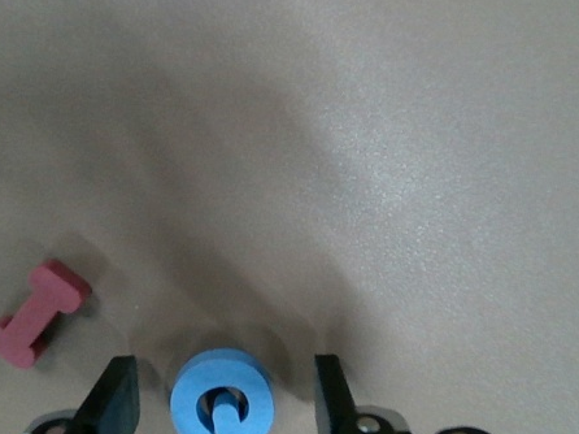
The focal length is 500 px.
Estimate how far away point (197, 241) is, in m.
0.148
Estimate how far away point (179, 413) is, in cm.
14.9
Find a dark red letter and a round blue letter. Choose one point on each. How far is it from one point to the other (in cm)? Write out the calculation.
Dark red letter: at (35, 312), depth ≈ 14.3 cm
Round blue letter: at (218, 399), depth ≈ 15.1 cm
Difference across the image ≈ 5.9 cm
Depth difference = 15.1 − 14.3 = 0.8 cm
Straight-line distance = √(difference across the image² + depth difference²) = √(5.9² + 0.8²) = 6.0 cm
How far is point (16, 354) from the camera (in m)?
0.145
